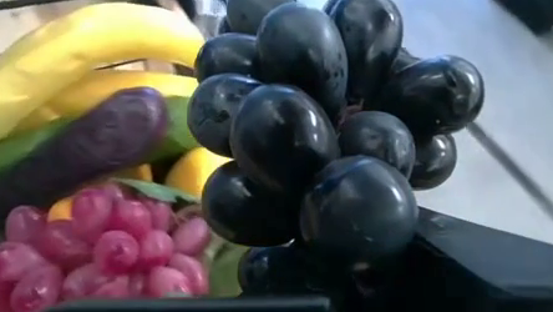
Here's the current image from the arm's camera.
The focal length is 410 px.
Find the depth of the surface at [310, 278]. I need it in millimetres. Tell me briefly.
63mm from the camera.

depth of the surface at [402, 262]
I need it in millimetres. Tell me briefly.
It's 65mm away.

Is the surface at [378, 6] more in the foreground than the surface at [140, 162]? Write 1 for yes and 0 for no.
1

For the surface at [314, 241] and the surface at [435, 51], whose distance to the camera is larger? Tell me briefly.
The surface at [435, 51] is further.

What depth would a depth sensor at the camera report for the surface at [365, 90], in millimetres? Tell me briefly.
Depth: 96mm.

